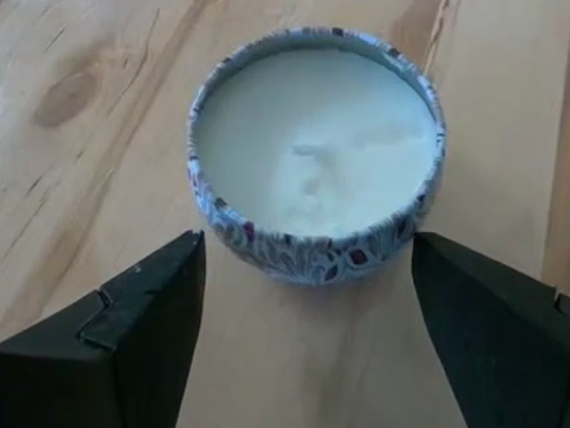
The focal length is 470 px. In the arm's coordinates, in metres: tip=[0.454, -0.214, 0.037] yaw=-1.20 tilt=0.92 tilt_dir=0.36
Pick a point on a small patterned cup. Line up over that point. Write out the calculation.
Small patterned cup: at (306, 260)
Spot straight below the gripper: (308, 260)
Offset right in the image: about -0.001 m
Offset up in the image: about -0.004 m
Image right, in the arm's axes = (cos(yaw), sin(yaw)) = (cos(-1.20), sin(-1.20)) = (0.362, -0.932)
Image up, in the arm's axes = (-sin(yaw), cos(yaw)) = (0.932, 0.362)
Move = offset right * image right + offset up * image up = -0.001 * (0.362, -0.932) + (-0.004) * (0.932, 0.362) = (-0.004, -0.001) m
Goal = tip + move = (0.454, -0.214) + (-0.004, -0.001) = (0.450, -0.215) m
Length of the move = sqrt((-0.004)^2 + (-0.001)^2) = 0.004 m
Already lined up (within 0.02 m)? 0.004 < 0.02, so yes
